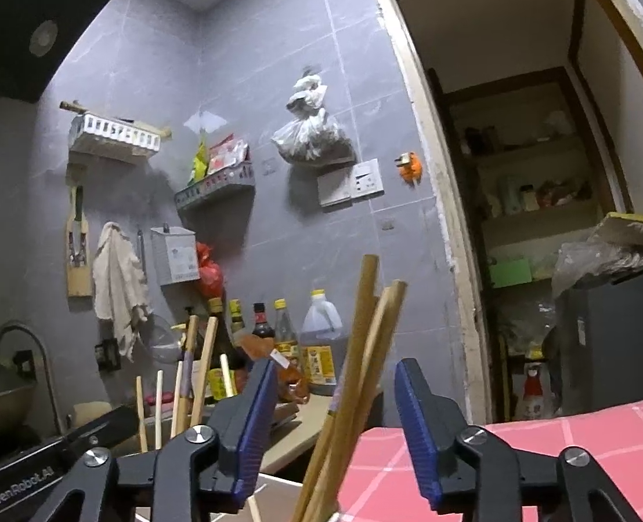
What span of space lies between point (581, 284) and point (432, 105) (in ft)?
2.551

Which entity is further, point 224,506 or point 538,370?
point 538,370

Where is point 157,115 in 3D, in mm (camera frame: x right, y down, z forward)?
(-550, -494, 1037)

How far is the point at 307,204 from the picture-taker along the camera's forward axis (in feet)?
3.118

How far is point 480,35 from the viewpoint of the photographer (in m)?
1.509

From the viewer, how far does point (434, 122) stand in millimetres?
804

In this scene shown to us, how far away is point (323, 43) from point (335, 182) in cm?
47.1

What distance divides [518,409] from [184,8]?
2463mm

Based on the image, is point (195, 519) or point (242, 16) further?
point (242, 16)

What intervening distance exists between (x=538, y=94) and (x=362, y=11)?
4.818ft

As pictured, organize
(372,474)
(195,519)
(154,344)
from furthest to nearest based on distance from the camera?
(154,344)
(372,474)
(195,519)

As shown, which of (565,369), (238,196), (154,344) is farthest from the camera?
(565,369)

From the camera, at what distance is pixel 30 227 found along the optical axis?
2.082 ft

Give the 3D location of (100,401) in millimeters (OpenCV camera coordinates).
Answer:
(-544, 335, 700)

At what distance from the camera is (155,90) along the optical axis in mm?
1038

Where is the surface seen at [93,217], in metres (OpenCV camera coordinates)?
(-0.600, -0.120, 0.796)

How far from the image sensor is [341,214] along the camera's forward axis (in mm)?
899

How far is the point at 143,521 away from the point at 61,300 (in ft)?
2.489

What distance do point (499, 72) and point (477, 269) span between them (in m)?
1.658

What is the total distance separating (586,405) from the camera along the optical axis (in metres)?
0.902

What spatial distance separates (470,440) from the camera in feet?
0.238

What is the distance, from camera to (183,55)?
1.175 m

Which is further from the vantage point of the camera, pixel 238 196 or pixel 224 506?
pixel 238 196
